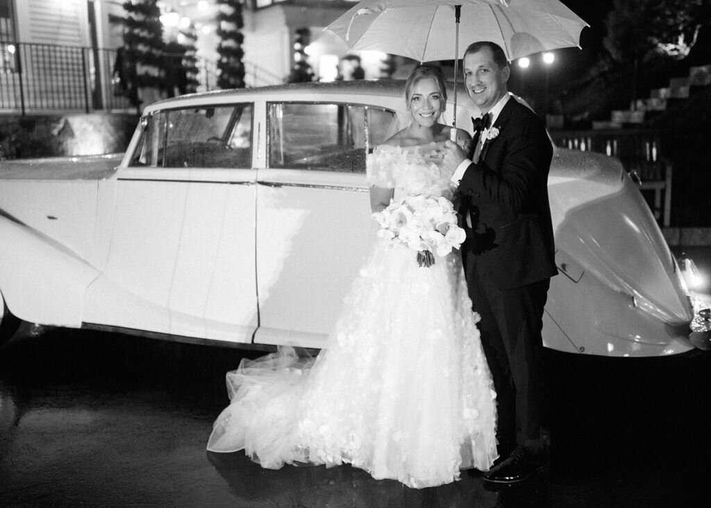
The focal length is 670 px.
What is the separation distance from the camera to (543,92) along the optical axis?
17.8 m

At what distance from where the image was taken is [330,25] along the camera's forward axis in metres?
3.59

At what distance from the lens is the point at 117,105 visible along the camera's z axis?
1853 centimetres

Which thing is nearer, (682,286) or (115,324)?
(682,286)

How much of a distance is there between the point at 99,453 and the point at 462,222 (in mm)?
2264

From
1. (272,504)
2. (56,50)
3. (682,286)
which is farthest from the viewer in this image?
(56,50)

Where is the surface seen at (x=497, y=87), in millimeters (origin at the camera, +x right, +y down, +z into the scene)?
(634, -743, 3016)

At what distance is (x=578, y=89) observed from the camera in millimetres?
16688

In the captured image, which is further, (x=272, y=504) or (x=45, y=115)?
(x=45, y=115)

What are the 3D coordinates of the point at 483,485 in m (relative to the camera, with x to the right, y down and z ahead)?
(0.61, 1.10, 3.21)

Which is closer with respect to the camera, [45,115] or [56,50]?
[45,115]

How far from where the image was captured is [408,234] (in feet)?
9.95

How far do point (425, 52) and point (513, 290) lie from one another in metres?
1.44

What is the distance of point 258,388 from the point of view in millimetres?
3760

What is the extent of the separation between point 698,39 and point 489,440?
48.2ft

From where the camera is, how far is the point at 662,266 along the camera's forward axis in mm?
3818

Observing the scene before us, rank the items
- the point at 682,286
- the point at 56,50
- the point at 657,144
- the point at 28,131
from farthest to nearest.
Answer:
the point at 56,50
the point at 28,131
the point at 657,144
the point at 682,286

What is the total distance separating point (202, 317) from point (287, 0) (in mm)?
21417

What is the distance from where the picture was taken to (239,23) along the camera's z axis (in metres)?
23.2

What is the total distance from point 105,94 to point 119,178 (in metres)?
14.7

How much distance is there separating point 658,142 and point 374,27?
22.2 ft

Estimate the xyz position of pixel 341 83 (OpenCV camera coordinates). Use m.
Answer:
(-0.09, -1.10, 4.35)

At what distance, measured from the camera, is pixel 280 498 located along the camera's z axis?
3.12m
